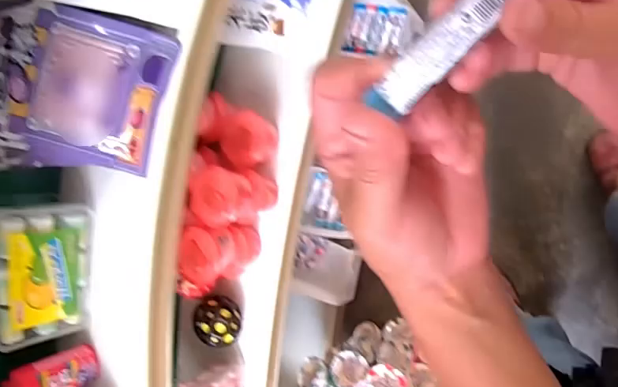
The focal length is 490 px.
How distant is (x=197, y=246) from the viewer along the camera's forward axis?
0.484 metres

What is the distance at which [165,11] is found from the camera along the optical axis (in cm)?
33.5

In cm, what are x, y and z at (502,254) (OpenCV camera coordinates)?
(30.4, 9.7, 72.3)

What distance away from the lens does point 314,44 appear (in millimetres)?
538

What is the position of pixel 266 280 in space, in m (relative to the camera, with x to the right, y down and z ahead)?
(-0.052, 0.100, 0.566)

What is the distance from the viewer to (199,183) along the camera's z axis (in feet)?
1.609

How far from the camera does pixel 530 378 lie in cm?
23.5

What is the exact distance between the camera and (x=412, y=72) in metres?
0.168

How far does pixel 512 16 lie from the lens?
140mm

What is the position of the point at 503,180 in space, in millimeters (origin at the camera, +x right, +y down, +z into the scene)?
(302, -21, 720)

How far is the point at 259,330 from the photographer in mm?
572

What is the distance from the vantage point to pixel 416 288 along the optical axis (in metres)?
0.235
